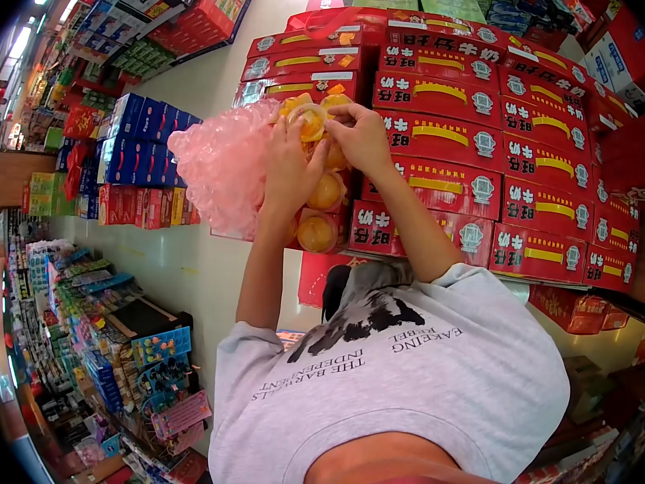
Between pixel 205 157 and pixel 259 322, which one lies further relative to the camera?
pixel 259 322

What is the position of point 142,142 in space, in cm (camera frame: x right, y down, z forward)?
(-112.8, -61.7, 115.7)

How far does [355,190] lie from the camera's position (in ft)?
1.531

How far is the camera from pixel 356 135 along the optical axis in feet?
1.011

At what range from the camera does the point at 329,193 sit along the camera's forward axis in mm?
381

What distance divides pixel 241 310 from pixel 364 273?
33.2cm

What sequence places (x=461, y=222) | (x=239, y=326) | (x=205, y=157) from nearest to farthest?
(x=205, y=157) < (x=239, y=326) < (x=461, y=222)

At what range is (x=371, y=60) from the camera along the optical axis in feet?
1.378

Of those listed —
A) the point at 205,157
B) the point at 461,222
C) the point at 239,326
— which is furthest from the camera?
the point at 461,222

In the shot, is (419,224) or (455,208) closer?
(419,224)

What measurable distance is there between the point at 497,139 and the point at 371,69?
296mm

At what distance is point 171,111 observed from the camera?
1288 millimetres

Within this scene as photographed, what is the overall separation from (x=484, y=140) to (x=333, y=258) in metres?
1.270

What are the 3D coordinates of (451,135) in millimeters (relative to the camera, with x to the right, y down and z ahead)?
(243, -200, 392)

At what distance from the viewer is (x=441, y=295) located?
0.318 m

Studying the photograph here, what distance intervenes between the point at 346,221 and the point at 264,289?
0.198 meters

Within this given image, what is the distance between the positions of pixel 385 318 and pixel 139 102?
169.9 cm

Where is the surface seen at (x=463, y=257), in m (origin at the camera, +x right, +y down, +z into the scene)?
(0.256, 0.029, 0.400)

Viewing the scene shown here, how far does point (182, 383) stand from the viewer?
155.6cm

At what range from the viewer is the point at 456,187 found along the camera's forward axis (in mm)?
397

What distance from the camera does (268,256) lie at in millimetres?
348

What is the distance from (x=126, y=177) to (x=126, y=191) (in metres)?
0.305

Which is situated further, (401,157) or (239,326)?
(401,157)
